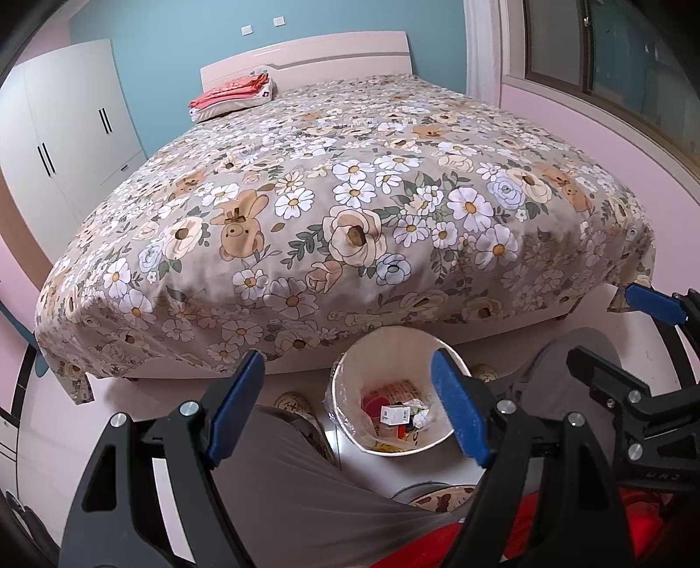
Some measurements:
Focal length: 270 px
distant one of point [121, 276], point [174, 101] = Point [174, 101]
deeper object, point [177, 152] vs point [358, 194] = Point [177, 152]
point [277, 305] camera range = 38.2 cm
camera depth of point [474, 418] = 6.8 cm
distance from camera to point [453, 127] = 58.1 cm
